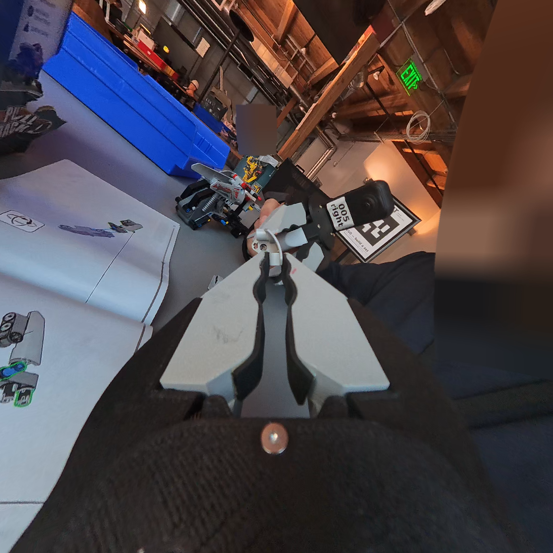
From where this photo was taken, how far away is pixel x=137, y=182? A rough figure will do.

about 13 inches

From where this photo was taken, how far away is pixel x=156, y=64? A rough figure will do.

about 145 inches

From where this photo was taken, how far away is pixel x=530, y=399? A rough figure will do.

about 8 inches

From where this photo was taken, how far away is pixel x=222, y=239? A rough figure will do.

about 15 inches

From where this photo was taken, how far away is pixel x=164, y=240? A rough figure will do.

about 10 inches

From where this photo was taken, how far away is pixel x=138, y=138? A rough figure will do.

about 16 inches

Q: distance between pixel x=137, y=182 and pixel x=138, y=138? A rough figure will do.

about 6 inches

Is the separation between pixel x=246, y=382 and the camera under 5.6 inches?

yes

